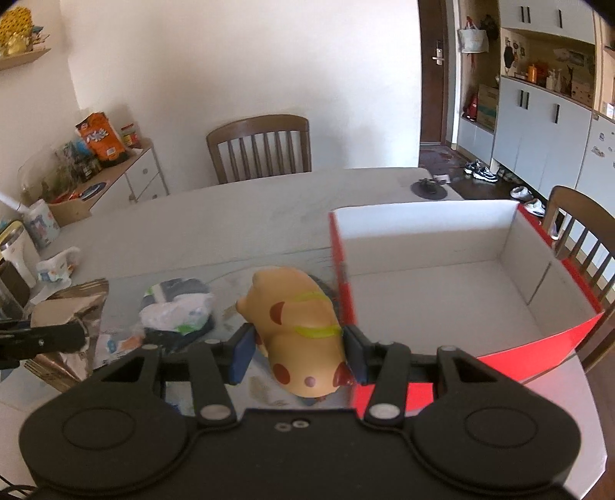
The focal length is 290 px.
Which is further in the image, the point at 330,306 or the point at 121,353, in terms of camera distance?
the point at 121,353

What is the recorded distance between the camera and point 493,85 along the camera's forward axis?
6.102 feet

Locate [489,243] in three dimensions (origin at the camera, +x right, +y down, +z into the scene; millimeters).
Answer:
(284, -29, 366)

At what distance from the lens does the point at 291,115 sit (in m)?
1.107

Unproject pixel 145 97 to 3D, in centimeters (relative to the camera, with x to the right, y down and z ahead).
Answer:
(-71.2, -75.5, 100.3)

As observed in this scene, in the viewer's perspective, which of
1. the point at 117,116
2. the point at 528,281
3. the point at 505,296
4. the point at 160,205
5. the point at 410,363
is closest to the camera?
the point at 410,363

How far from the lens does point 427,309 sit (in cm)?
34.1

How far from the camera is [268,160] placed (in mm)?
1272

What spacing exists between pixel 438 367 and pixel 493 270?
389 millimetres

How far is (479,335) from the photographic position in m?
0.296

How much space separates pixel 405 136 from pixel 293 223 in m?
1.055

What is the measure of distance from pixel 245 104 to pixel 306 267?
1.017 m

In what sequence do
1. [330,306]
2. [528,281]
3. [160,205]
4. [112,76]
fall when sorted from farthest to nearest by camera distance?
[112,76] → [160,205] → [528,281] → [330,306]

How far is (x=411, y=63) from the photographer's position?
100.2 cm

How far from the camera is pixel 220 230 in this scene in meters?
0.532

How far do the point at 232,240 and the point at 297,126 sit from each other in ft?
2.728

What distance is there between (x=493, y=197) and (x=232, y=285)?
7.763 ft

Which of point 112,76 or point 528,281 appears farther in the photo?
point 112,76

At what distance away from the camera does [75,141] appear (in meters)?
0.917

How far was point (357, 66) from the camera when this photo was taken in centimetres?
102.4

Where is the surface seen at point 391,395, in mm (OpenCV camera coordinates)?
(22, 32, 62)

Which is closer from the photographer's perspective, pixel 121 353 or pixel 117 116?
pixel 121 353

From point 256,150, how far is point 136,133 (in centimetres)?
60.9
